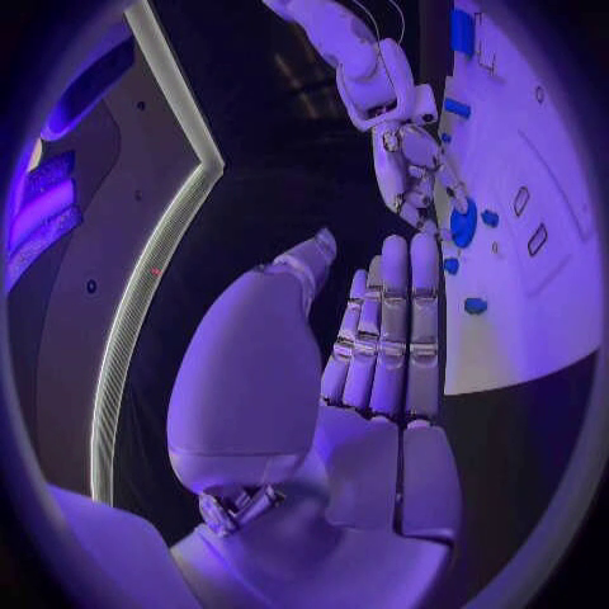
Q: How far does the spot at (x=187, y=199) lie from the point of view of this shot?
A: Roughly 1.22 m.
Q: Determine the distance from the spot at (x=216, y=163) to the spot at (x=194, y=190).
A: Roughly 0.36 m.
Q: Give me the depth of the spot at (x=164, y=255).
A: Roughly 1.10 m.
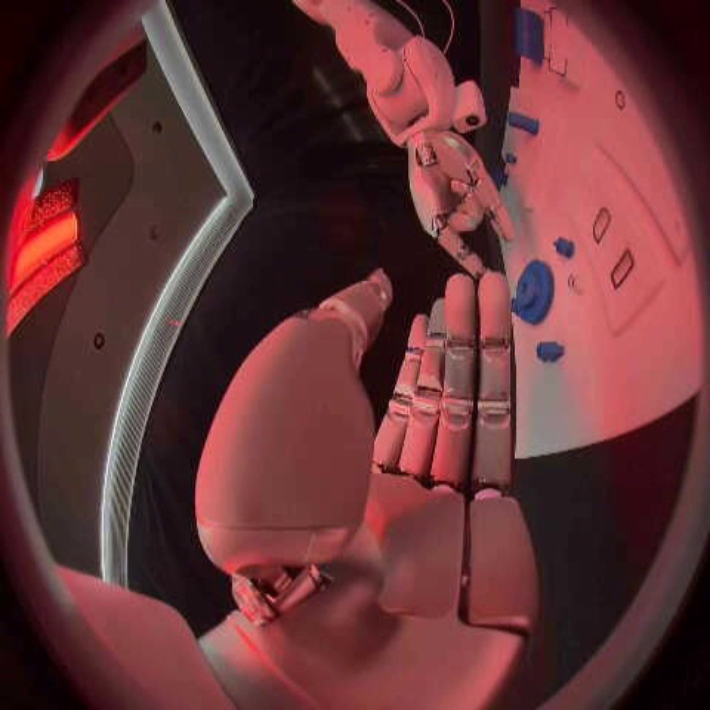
Q: How far does the spot at (x=201, y=222) lie from the point of view of this shot?
A: Roughly 1.15 m.
Q: Determine the distance from the spot at (x=212, y=250) to the spot at (x=240, y=206).
A: Roughly 0.41 m.
Q: Give me the depth of the spot at (x=201, y=250).
A: Roughly 1.15 m.
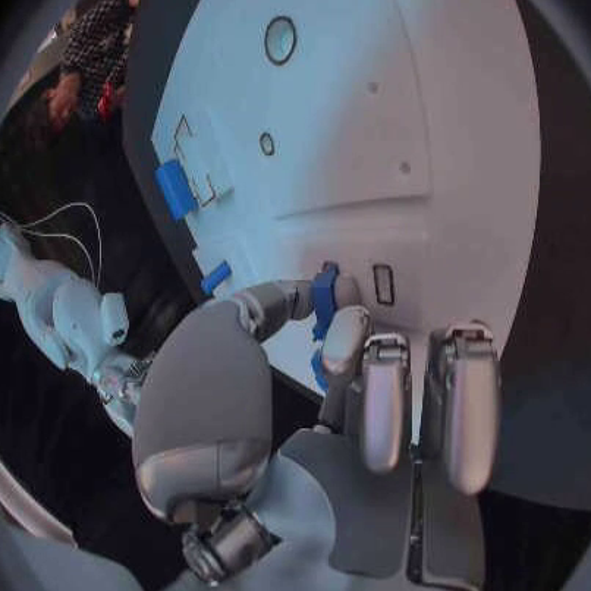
Q: How far does the spot at (x=450, y=160) lie from the point of view of this shot?
A: Roughly 0.06 m.
Q: Determine the distance from the spot at (x=450, y=160) to the spot at (x=404, y=291).
A: Roughly 0.06 m.
Q: Give me the depth of the spot at (x=260, y=238).
A: Roughly 0.18 m.
